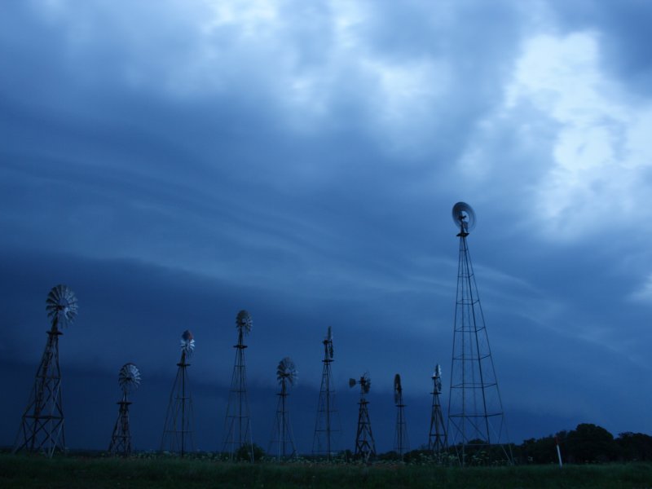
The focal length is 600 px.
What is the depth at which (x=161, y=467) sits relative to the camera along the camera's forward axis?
3397 cm

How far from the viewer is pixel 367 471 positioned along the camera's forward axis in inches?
1391

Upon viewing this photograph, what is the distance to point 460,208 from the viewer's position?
49.6m

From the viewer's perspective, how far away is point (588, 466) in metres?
41.4

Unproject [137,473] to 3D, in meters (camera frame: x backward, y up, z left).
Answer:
(-33.02, -12.58, 10.37)

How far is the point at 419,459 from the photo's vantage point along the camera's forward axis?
6561 cm

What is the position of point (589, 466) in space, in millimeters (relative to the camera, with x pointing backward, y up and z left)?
(-41622, -15562, -18476)

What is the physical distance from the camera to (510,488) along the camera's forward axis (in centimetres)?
3151

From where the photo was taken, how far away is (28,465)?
1324 inches

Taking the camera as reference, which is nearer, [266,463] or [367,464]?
[266,463]

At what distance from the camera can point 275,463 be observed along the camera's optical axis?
41990 millimetres

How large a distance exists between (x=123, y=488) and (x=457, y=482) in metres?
17.6

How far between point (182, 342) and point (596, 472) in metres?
43.4

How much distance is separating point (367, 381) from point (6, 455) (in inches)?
1848

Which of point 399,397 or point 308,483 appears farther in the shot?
point 399,397

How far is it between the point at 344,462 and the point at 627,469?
858 inches

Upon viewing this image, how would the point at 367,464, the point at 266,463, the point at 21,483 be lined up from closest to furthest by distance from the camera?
the point at 21,483 → the point at 266,463 → the point at 367,464

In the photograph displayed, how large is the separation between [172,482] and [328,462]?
71.8 feet

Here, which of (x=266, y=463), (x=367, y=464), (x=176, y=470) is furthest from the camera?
(x=367, y=464)

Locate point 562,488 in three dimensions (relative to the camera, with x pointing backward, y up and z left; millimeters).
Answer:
(-32200, -13223, -12828)

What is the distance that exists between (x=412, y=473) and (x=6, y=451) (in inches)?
1327

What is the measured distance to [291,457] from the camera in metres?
65.7

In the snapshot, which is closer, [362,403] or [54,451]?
[54,451]
